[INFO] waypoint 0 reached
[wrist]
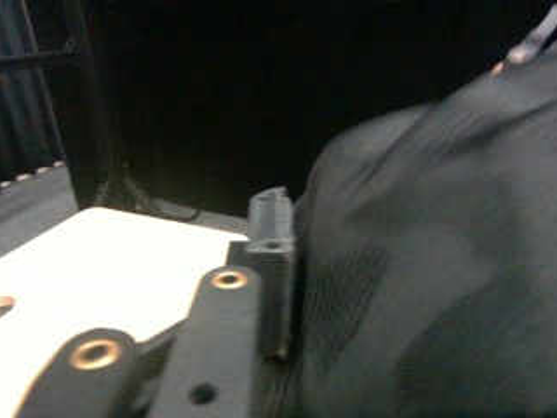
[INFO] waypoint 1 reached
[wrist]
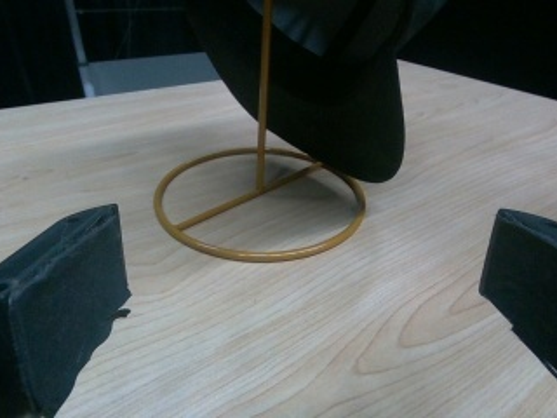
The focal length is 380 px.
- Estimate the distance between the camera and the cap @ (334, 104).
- around 22.5 centimetres
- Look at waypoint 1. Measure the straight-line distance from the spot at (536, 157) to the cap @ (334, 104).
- around 26.6 centimetres
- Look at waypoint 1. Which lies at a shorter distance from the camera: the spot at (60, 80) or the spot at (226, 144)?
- the spot at (226, 144)
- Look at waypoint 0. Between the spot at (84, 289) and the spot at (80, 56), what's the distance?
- around 102.7 centimetres
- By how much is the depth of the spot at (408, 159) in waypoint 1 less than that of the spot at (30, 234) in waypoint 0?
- 131.6 centimetres
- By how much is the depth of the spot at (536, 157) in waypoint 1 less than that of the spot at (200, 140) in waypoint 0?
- 94.3 centimetres
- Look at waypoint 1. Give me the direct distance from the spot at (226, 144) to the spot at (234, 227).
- around 14.4 centimetres
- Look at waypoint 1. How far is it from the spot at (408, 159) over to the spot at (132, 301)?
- around 27.4 centimetres
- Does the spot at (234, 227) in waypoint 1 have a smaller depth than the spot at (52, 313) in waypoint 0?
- yes
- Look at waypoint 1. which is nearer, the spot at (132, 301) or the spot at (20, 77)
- the spot at (132, 301)
